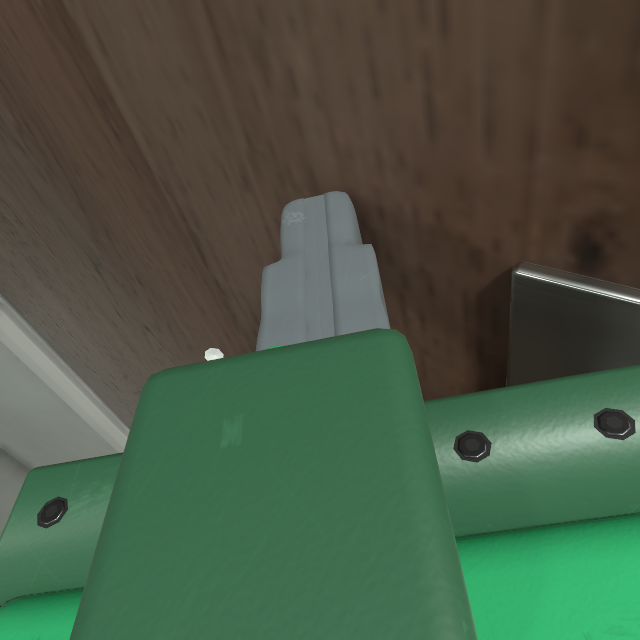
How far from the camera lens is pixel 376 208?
144 millimetres

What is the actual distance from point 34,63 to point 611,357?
0.737 feet

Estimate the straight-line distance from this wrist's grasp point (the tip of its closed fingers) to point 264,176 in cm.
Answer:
2.9

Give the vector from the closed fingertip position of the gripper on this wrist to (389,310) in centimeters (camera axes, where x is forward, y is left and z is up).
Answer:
(2.0, -2.2, -2.2)

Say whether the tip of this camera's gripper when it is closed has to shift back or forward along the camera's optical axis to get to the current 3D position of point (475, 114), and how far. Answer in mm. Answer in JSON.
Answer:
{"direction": "back", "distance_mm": 49}

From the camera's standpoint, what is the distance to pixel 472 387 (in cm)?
18.0

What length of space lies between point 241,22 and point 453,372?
4.92 inches

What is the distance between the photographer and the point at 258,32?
12.5 cm

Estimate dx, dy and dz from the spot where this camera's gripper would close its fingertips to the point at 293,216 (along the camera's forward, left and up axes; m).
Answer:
(-0.017, 0.009, 0.002)

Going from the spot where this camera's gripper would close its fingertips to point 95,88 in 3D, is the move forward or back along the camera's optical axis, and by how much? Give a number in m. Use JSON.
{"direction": "forward", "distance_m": 0.030}

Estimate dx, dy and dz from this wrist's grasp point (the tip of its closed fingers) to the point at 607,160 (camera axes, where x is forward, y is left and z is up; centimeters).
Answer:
(-5.9, -5.3, 0.5)

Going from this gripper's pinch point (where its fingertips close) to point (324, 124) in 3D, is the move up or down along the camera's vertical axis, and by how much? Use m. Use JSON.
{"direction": "up", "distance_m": 0.025}

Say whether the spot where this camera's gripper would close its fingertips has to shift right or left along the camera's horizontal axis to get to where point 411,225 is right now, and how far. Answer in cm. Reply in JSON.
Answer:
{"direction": "right", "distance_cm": 2.4}

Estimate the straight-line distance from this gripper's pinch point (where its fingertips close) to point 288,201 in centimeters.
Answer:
2.0

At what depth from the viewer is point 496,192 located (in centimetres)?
11.7

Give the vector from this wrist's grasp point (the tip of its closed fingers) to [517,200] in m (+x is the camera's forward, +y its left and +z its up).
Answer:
(-0.041, -0.043, 0.001)

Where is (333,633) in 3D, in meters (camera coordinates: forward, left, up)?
(0.036, -0.001, -0.022)

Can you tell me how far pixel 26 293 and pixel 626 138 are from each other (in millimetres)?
618

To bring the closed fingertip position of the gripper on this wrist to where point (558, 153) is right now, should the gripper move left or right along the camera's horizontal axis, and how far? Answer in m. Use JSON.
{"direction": "right", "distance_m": 0.046}

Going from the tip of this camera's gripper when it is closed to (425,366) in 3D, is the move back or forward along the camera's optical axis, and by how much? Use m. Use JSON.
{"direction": "forward", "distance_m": 0.032}
